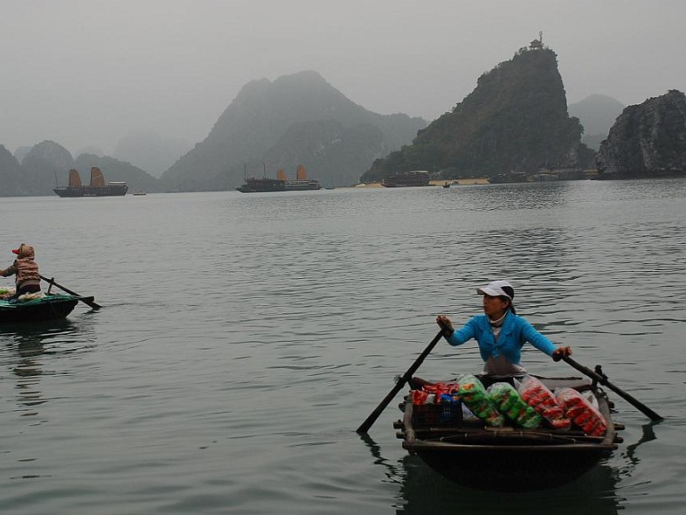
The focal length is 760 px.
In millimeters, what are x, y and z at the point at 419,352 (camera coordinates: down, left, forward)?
(2002, -1615, 16024)

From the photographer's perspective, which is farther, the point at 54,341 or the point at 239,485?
the point at 54,341

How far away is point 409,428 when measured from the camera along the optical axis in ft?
27.3

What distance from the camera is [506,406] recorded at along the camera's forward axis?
8307 mm

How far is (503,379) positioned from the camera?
9.55 m

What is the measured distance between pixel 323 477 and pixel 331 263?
25796mm

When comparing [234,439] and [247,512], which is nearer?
[247,512]

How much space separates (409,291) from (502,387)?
16.5 m

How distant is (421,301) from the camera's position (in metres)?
22.8

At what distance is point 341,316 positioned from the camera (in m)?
20.7

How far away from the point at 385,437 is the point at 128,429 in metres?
3.83

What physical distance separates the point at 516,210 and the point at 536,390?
233 ft

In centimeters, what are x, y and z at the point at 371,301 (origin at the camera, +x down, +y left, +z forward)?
(133, -87, 2311)

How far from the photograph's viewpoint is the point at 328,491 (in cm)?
902

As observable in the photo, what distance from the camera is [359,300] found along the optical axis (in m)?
23.4

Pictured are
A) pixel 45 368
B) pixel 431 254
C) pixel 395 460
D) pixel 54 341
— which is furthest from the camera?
pixel 431 254

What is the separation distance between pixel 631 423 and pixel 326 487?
4.73 m

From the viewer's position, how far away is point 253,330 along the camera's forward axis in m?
19.1

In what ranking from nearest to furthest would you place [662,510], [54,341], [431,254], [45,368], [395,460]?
[662,510] < [395,460] < [45,368] < [54,341] < [431,254]

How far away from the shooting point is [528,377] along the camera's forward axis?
8846 mm

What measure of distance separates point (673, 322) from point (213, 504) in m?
13.3

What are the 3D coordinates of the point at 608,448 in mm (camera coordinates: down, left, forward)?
(1912, -2652, 7652)

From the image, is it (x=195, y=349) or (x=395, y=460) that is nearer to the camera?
(x=395, y=460)
